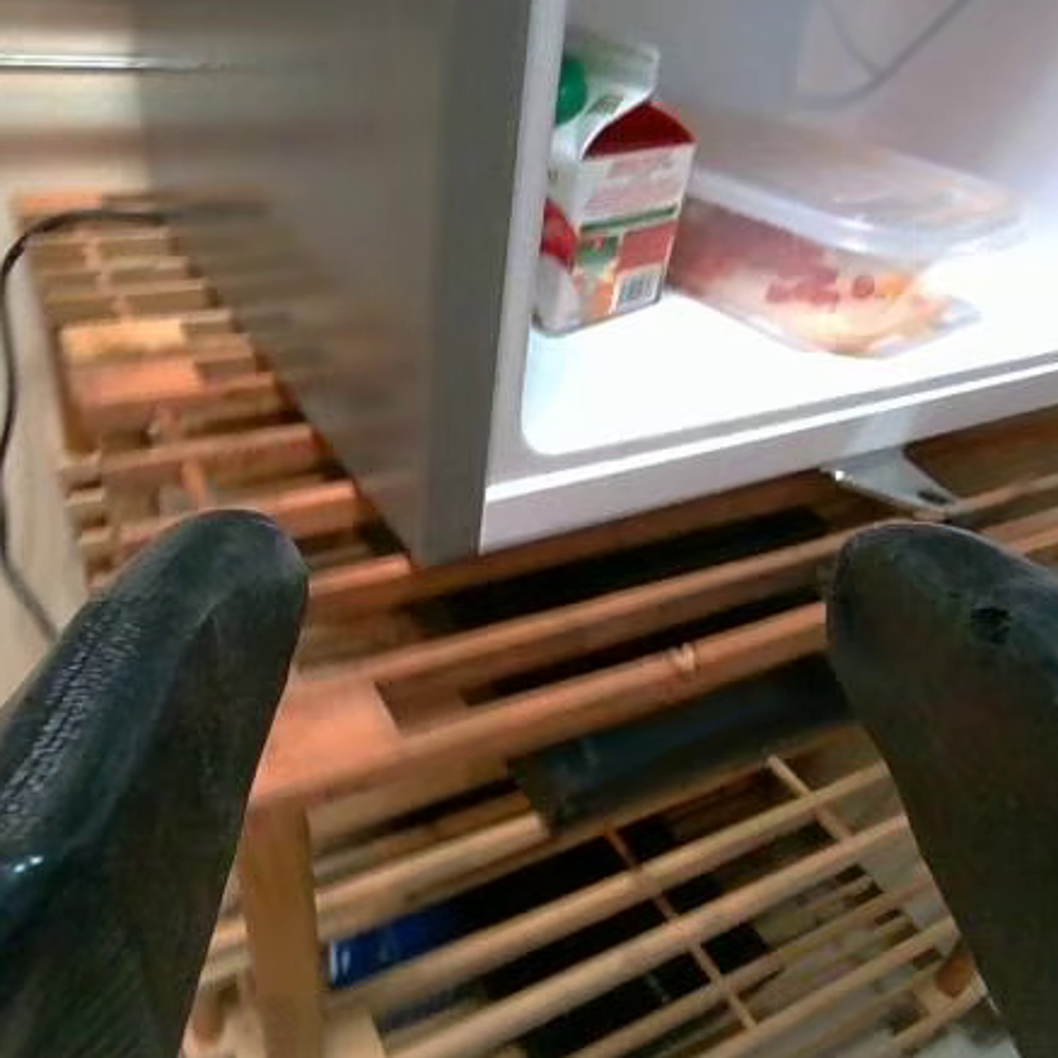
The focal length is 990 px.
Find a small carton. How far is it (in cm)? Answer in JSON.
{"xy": [619, 163], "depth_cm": 37.1}
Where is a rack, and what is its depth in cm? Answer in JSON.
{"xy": [346, 800], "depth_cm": 25.4}
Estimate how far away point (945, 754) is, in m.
0.083
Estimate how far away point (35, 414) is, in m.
0.652
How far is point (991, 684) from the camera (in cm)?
7.5
